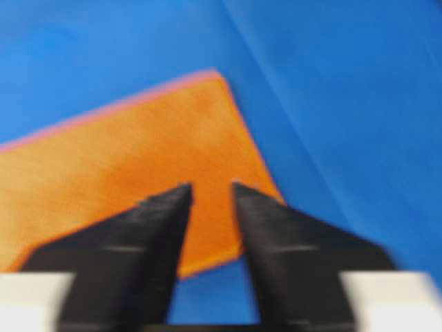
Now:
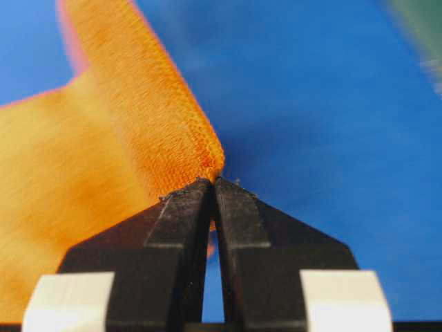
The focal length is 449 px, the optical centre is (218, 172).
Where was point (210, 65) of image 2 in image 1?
[292, 85]
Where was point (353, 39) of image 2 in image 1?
[425, 56]
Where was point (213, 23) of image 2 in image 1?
[293, 51]
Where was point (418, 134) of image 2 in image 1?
out of view
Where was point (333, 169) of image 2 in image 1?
[415, 172]
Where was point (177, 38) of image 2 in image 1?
[261, 64]
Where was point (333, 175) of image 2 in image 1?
[416, 177]
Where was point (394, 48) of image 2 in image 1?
out of view
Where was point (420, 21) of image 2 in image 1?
out of view
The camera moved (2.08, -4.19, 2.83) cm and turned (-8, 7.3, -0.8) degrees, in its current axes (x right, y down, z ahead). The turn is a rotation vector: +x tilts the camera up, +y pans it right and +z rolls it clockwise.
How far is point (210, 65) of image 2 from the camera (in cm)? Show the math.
In image 1: (292, 85)
Lens distortion: small
Without the rotation = (292, 85) rotated by (8, -7.3, 0.8) degrees = (237, 20)
Parallax in y = 20 - 65 = -45 px
Pixels from centre = 20 - 172 = -152 px
Depth = (focal length * move down - pixels from centre * move ahead) / parallax = (449 * (-4.19) - (-152) * 2.83) / (-45) = (-1881.31 - (-430.16)) / (-45) = -1451.15 / (-45) = 32.2 cm
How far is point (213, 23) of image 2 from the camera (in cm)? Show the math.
In image 1: (293, 51)
Lens distortion: small
Without the rotation = (293, 51) rotated by (8, -7.3, 0.8) degrees = (239, -16)
Parallax in y = -16 - 23 = -39 px
Pixels from centre = -16 - 172 = -188 px
Depth = (focal length * move down - pixels from centre * move ahead) / parallax = (449 * (-4.19) - (-188) * 2.83) / (-39) = (-1881.31 - (-532.04)) / (-39) = -1349.27 / (-39) = 34.6 cm
